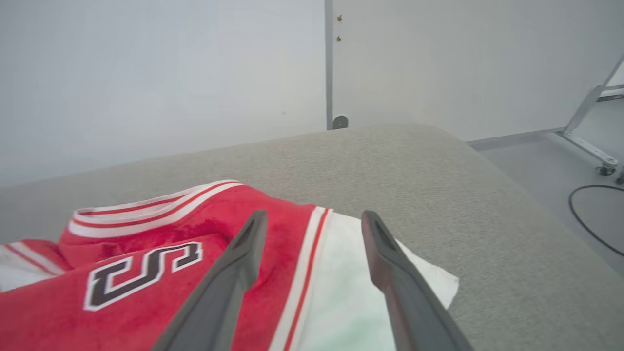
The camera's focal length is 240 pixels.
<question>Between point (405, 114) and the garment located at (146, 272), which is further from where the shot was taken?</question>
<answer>Point (405, 114) is deeper.</answer>
